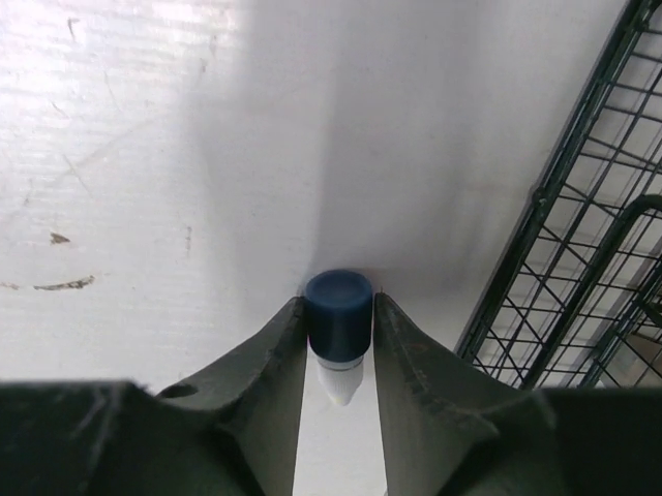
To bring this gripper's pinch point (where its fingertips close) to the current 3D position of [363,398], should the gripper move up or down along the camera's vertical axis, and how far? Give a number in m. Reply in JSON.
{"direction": "down", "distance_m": 0.042}

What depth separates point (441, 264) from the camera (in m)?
0.15

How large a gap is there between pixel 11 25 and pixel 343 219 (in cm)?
9.3

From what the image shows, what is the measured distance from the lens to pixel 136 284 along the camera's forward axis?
0.459 feet

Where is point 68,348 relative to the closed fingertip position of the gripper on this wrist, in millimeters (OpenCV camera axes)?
(-90, 14, 1)

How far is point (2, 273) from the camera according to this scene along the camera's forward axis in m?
0.13

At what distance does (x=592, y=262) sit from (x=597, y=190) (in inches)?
1.14

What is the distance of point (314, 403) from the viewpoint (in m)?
0.18

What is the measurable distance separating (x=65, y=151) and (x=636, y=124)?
16.0 cm

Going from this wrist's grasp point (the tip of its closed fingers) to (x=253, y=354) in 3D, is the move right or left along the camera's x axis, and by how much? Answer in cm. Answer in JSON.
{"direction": "left", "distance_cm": 1.9}

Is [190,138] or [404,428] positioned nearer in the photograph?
[404,428]

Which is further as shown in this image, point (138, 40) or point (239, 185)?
point (239, 185)

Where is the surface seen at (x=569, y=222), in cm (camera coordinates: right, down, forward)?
(7.8, -0.8, 14.4)

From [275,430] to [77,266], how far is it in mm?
92

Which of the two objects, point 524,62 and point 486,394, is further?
point 524,62

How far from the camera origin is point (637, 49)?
0.12 metres

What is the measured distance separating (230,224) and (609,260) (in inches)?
5.13

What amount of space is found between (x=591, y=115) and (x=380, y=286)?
0.266ft

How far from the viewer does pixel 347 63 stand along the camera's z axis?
113mm

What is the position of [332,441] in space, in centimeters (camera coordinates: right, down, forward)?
(0.1, 8.4, 19.1)

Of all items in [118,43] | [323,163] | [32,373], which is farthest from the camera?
[32,373]

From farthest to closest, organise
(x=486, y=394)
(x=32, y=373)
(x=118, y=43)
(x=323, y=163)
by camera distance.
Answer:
1. (x=32, y=373)
2. (x=323, y=163)
3. (x=118, y=43)
4. (x=486, y=394)

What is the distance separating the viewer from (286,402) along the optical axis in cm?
8.8

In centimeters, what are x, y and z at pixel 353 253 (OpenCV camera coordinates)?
(0.7, 0.2, 14.3)

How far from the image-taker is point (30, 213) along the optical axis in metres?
0.12

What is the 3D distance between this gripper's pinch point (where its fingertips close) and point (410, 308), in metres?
0.03

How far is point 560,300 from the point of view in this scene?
6.34 inches
